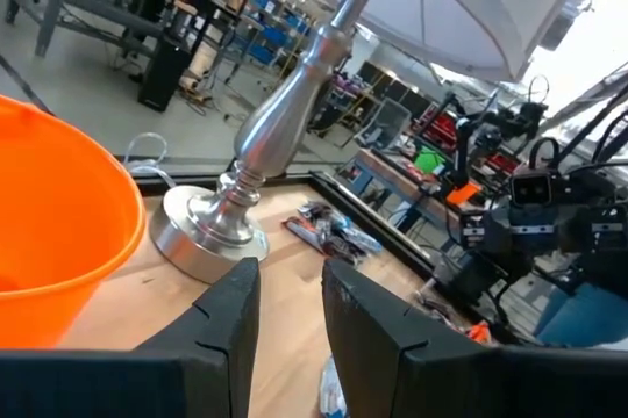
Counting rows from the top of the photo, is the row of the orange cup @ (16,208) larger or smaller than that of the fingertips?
smaller
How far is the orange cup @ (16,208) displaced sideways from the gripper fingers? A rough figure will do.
left by 6 inches
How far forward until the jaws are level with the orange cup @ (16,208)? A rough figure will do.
5 inches
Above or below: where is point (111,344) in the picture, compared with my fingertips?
below
